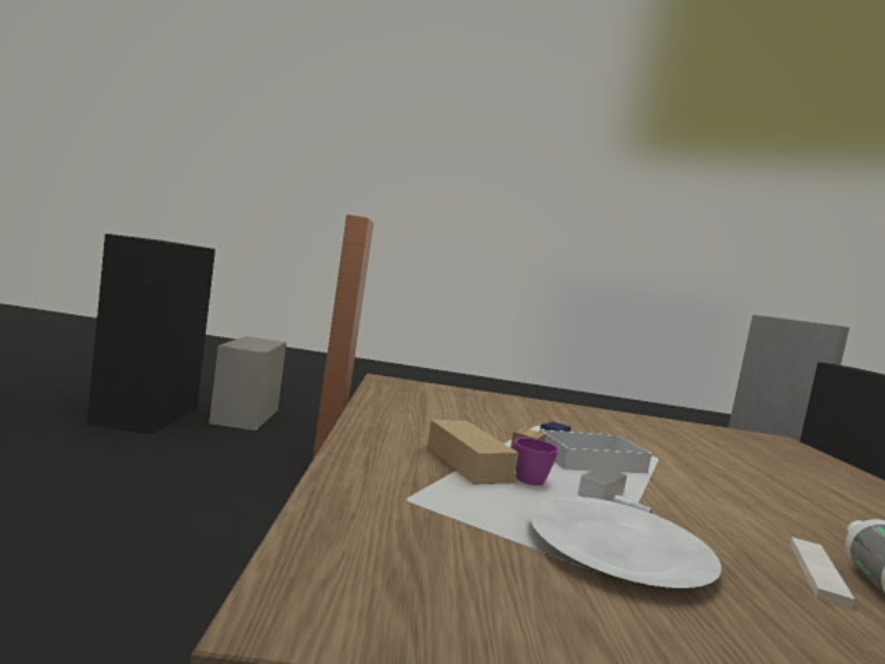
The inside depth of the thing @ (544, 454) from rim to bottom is 4.7 centimeters.
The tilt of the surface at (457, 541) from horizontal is 0 degrees.
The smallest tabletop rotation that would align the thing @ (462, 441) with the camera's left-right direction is 63 degrees.
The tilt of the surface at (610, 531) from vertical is 90 degrees.
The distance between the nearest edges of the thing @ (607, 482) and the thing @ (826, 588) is 21.8 centimeters.
